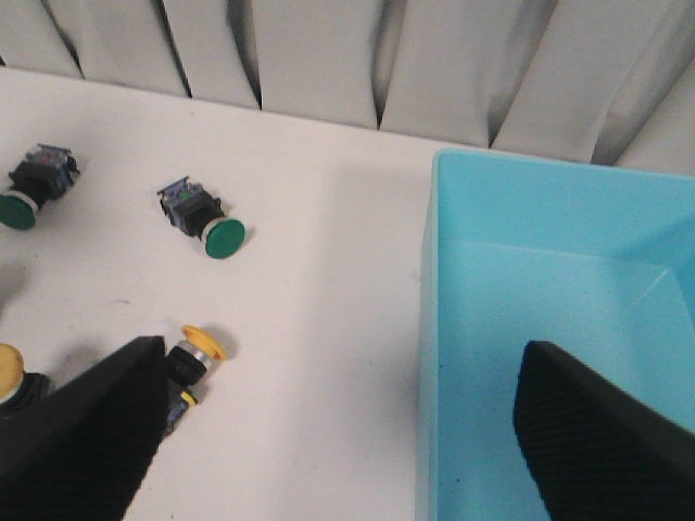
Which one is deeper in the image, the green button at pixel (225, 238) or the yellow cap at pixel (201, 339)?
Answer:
The green button is more distant.
